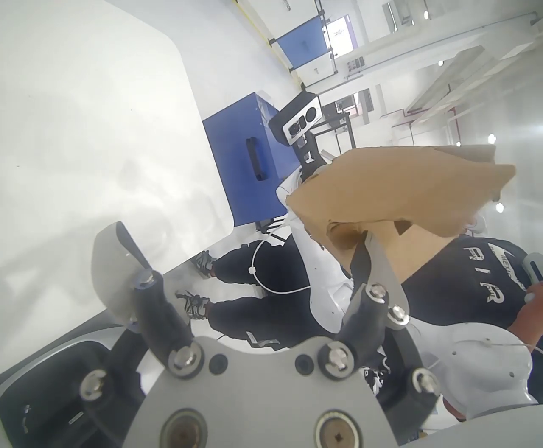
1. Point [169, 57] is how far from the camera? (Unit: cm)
53.2 centimeters
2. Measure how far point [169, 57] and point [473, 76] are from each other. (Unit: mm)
6936 millimeters
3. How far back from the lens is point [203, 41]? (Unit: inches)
77.4 inches
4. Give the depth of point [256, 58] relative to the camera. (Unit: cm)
315.8 centimeters
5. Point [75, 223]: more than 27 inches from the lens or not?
no
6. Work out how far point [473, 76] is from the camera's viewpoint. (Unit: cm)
414.6 centimeters
